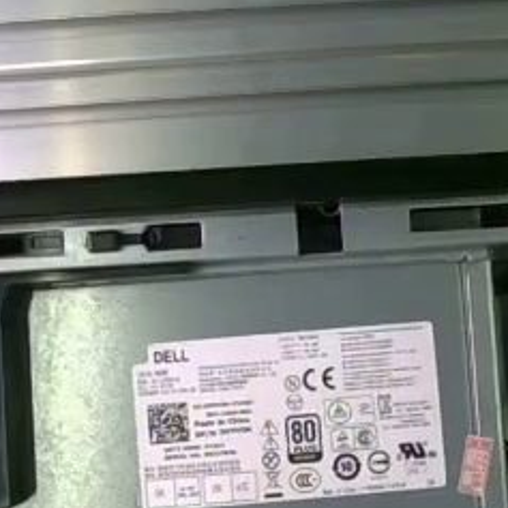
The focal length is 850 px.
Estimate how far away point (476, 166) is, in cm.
21.0
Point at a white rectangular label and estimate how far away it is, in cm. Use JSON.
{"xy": [294, 416], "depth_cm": 21.6}
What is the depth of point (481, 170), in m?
0.210
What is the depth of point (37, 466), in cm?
21.4
